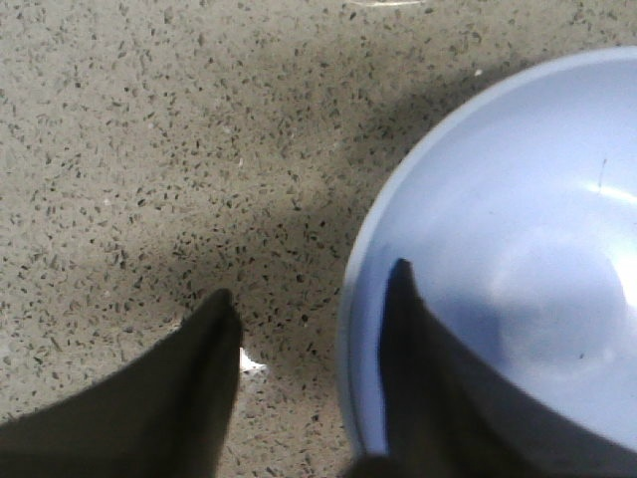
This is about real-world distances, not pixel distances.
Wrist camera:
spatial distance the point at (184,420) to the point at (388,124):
118 millimetres.
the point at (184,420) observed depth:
80 millimetres.
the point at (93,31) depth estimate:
172 millimetres.
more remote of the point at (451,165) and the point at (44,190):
The point at (44,190).
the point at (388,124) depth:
167 millimetres.
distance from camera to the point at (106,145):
171 millimetres.
